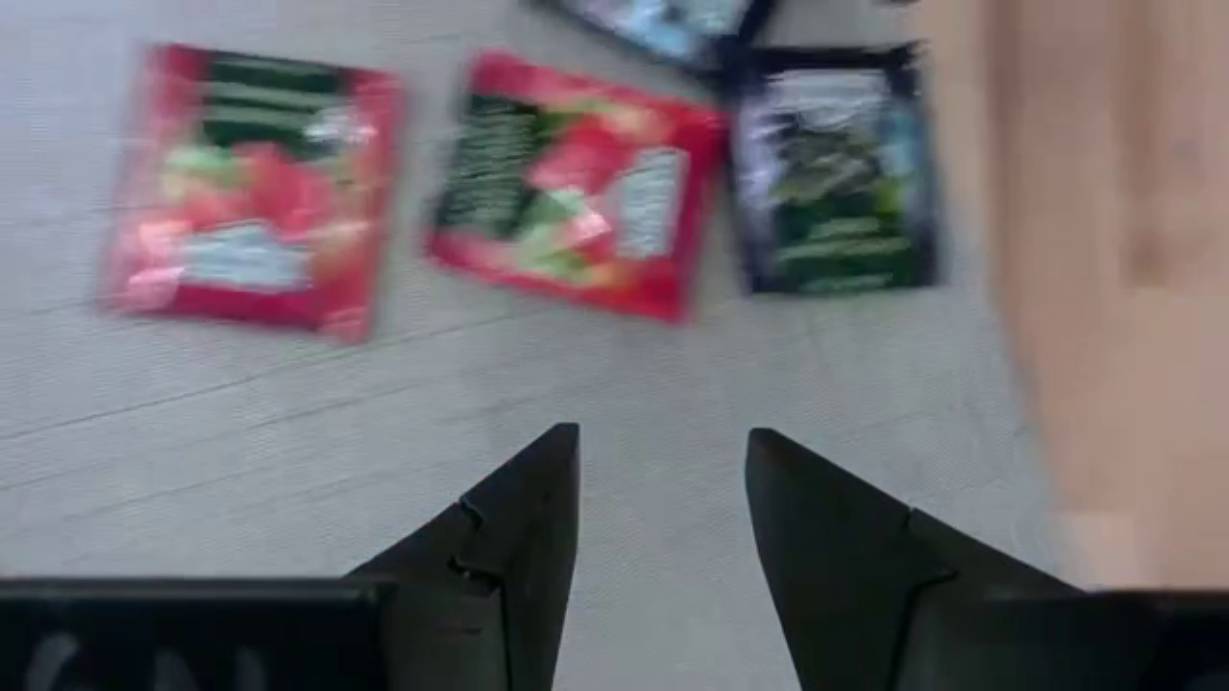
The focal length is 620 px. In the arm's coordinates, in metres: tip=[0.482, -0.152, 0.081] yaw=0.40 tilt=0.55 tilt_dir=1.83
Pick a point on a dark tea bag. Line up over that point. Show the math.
Dark tea bag: at (830, 127)
Spot straight below the gripper: (638, 465)
Gap right in the image: about 0.057 m
Gap up in the image: about 0.099 m
Image right, in the arm's axes = (cos(yaw), sin(yaw)) = (cos(0.40), sin(0.40)) = (0.921, 0.389)
Image up, in the arm's axes = (-sin(yaw), cos(yaw)) = (-0.389, 0.921)
Move = gap right * image right + gap up * image up = 0.057 * (0.921, 0.389) + 0.099 * (-0.389, 0.921) = (0.014, 0.113) m
Target = tip + move = (0.482, -0.152) + (0.014, 0.113) = (0.496, -0.039) m
Distance to move = sqrt(0.014^2 + 0.113^2) = 0.114 m
Lined up to begin with (within 0.02 m)? 0.114 >= 0.02, so no
